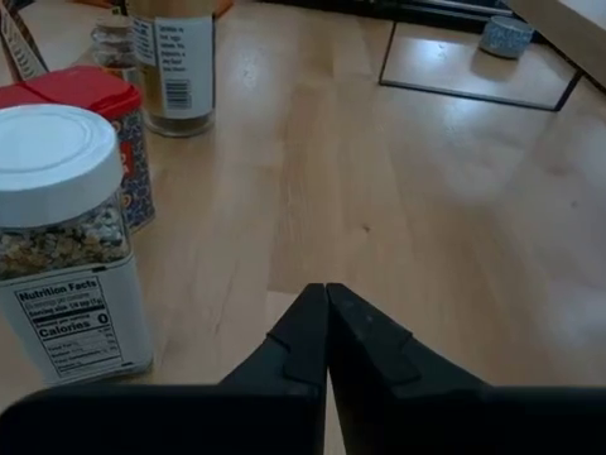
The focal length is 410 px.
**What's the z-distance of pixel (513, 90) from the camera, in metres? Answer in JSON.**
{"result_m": 0.496}

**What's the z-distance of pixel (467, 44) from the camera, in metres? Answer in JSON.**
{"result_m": 0.609}

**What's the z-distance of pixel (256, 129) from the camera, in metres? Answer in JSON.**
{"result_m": 0.339}

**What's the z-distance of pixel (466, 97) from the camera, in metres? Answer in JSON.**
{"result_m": 0.457}

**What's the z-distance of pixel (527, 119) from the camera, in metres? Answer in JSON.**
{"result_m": 0.439}

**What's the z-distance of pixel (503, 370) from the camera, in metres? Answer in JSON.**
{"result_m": 0.205}

